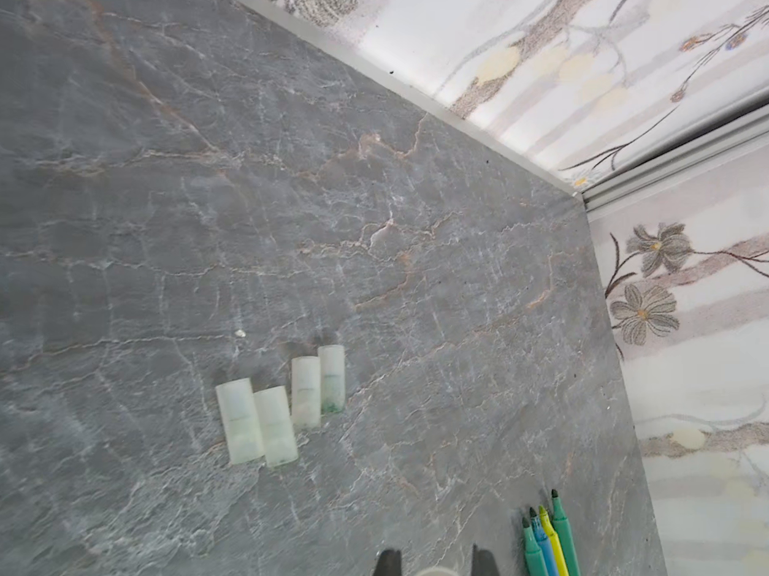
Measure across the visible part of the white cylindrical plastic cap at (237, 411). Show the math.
Physical span ≈ 3.7 cm
Opposite edges: (231, 381), (249, 460)
Span in the image = √((249 - 231)² + (460 - 381)²) = 81 px
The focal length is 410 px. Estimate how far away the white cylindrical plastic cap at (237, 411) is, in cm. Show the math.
Distance = focal length · physical span / span in the image = 410 · 3.7 / 81 = 18.7 cm
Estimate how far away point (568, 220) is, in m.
0.612
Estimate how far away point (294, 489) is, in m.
0.215
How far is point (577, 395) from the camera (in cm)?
50.2
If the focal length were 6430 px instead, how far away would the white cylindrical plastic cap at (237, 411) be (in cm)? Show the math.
Distance = focal length · physical span / span in the image = 6430 · 3.7 / 81 = 293.7 cm
